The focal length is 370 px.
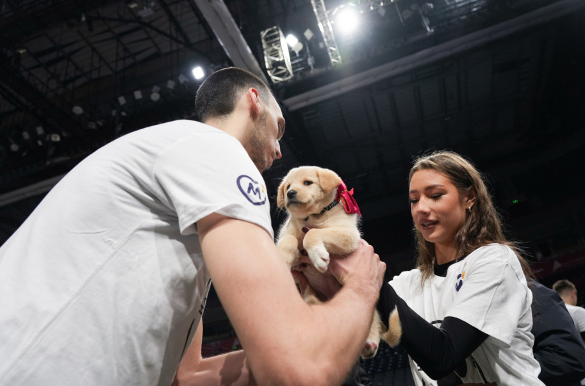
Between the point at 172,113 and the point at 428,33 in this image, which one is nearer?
the point at 428,33

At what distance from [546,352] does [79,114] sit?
34.0 feet

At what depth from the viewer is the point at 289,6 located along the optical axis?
9.37 m

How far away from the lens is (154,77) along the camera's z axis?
1092 cm

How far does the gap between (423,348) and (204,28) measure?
401 inches

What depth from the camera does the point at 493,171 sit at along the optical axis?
41.9ft

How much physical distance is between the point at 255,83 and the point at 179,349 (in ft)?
3.71

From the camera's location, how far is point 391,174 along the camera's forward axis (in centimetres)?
1253

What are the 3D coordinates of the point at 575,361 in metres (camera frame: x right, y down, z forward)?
(1.57, 0.94, 1.98)

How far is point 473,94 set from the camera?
9783mm

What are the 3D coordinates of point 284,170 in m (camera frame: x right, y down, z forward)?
(-0.24, -0.66, 10.83)

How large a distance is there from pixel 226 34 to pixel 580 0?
21.3ft

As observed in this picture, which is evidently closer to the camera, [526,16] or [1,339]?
[1,339]

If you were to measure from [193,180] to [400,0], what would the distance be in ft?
25.6

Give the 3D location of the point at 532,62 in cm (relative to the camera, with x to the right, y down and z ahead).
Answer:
(613, -334, 922)

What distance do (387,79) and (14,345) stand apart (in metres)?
7.89

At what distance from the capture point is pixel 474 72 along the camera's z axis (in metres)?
9.15

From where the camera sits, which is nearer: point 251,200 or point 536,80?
point 251,200

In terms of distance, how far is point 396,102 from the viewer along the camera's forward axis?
32.1ft

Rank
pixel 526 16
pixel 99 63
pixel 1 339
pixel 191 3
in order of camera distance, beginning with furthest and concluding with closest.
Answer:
pixel 99 63 > pixel 191 3 > pixel 526 16 > pixel 1 339

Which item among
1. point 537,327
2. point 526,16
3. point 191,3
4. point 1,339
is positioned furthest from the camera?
point 191,3

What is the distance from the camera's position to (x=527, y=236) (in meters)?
12.8

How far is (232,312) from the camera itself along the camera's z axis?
0.76m
